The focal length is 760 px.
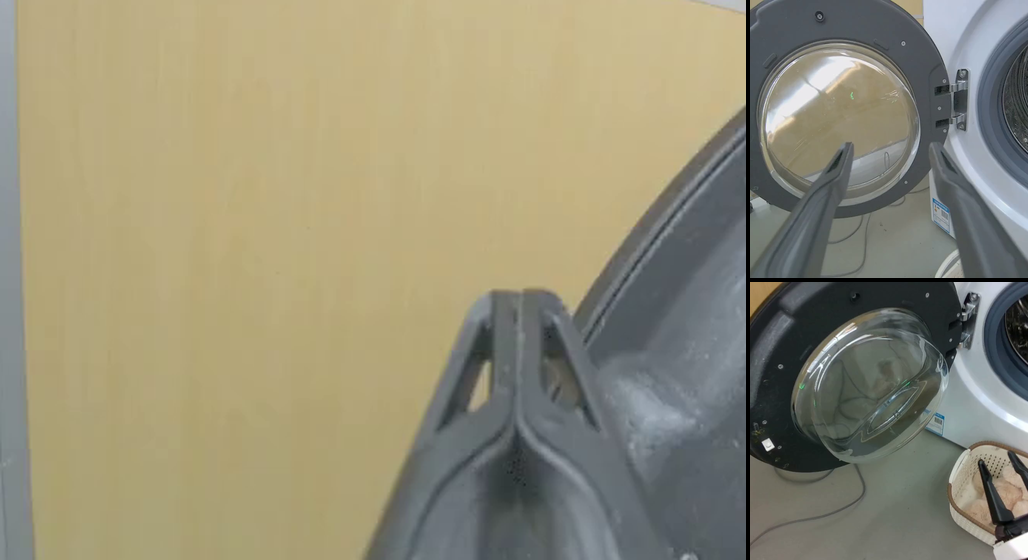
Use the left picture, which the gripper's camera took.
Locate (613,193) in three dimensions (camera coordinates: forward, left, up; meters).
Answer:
(0.918, -0.299, 0.109)

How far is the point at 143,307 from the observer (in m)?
0.660

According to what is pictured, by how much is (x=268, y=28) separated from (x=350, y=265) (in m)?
0.232

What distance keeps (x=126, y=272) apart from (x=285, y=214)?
137 mm

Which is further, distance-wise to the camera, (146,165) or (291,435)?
(291,435)

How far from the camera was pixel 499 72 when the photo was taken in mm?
771

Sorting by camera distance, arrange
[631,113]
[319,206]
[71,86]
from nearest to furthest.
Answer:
[71,86]
[319,206]
[631,113]

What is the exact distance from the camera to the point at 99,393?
26.10 inches

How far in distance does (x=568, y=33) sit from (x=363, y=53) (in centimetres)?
25.4

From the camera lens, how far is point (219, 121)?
2.102ft

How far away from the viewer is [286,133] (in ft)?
2.217

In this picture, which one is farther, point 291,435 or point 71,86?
point 291,435

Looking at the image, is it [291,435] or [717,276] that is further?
[291,435]

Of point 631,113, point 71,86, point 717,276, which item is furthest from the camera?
point 631,113

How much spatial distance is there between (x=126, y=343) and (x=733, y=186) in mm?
549

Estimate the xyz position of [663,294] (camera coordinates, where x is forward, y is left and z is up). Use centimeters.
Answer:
(21.1, -8.4, -0.4)

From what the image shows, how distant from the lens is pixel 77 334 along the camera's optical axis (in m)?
0.637

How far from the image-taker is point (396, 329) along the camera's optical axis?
0.809 meters

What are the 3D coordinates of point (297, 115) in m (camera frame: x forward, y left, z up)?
(0.674, 0.063, 0.142)

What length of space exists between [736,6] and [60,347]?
885mm

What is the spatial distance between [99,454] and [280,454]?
170 mm

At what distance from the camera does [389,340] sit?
0.806 m

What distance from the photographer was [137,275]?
649 mm
